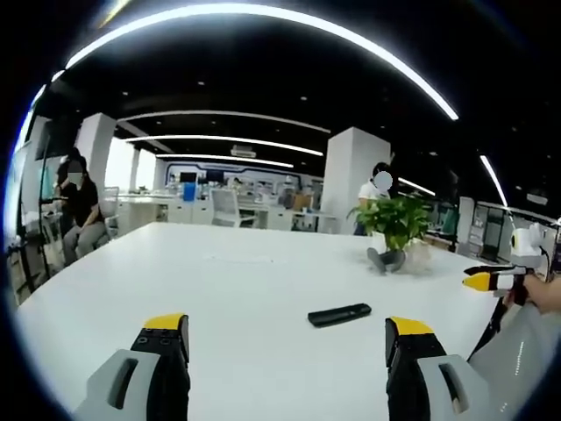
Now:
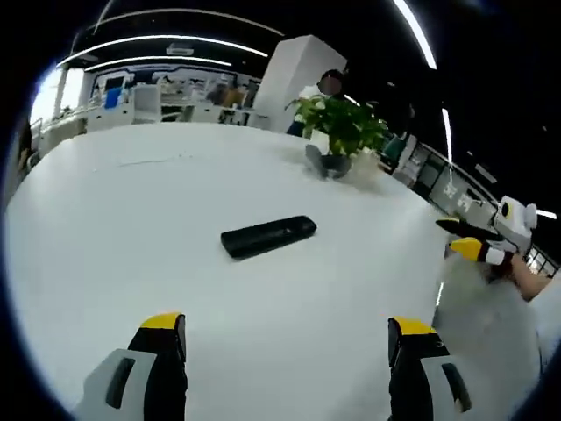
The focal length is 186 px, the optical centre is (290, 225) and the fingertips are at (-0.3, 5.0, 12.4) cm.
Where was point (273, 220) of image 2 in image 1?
[342, 306]
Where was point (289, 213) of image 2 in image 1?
[353, 302]
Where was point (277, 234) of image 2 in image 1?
[344, 314]
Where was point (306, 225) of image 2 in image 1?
[363, 309]
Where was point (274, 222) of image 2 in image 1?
[343, 307]
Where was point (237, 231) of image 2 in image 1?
[319, 312]
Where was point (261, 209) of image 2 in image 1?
[334, 300]
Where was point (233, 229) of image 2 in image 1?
[316, 311]
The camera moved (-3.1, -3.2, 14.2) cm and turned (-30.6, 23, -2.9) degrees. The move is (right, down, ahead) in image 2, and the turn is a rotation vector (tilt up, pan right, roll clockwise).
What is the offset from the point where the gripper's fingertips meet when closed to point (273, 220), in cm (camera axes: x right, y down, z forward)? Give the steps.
Match in image 1: (342, 306)
Lens distortion: too large to triangulate
Depth ≈ 29.3 cm
Right of the camera = (x − centre x) × depth ÷ focal length = (273 − 290) × 29.3 ÷ 186 = -2.7 cm
Down from the camera = (y − centre y) × depth ÷ focal length = (220 − 225) × 29.3 ÷ 186 = -0.8 cm
From the fingertips = (right, down, depth) − fingertips = (-2.7, -0.8, 29.3) − (-0.3, 5.0, 12.4) = (-2.4, -5.8, 16.9) cm
Between the fingers? no
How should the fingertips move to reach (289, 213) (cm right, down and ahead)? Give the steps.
Match in image 1: (353, 302)
Lens distortion: too large to triangulate
Depth ≈ 32.6 cm
Right of the camera = (x − centre x) × depth ÷ focal length = (289 − 290) × 32.6 ÷ 186 = -0.2 cm
Down from the camera = (y − centre y) × depth ÷ focal length = (213 − 225) × 32.6 ÷ 186 = -2.1 cm
From the fingertips = (right, down, depth) − fingertips = (-0.2, -2.1, 32.6) − (-0.3, 5.0, 12.4) = (0.1, -7.1, 20.2) cm
Between the fingers? no
